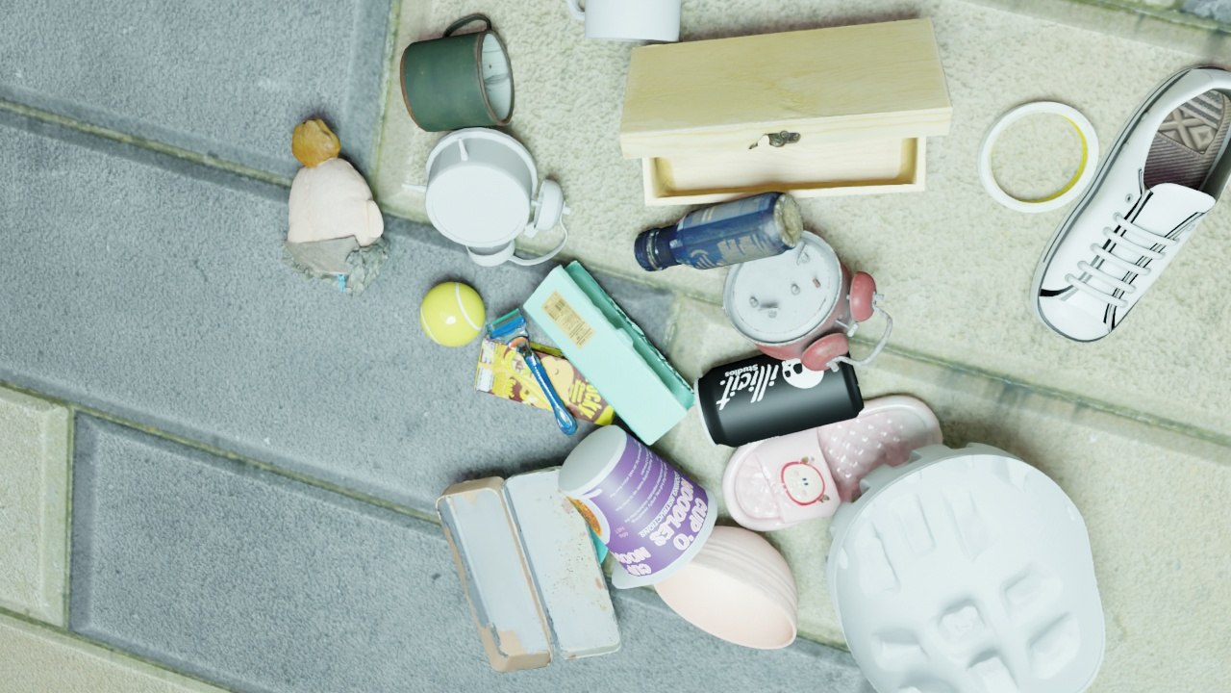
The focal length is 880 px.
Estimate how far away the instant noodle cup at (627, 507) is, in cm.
86.2
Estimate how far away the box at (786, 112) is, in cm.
74.7
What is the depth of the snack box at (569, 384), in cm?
91.1
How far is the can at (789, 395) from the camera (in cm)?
84.0
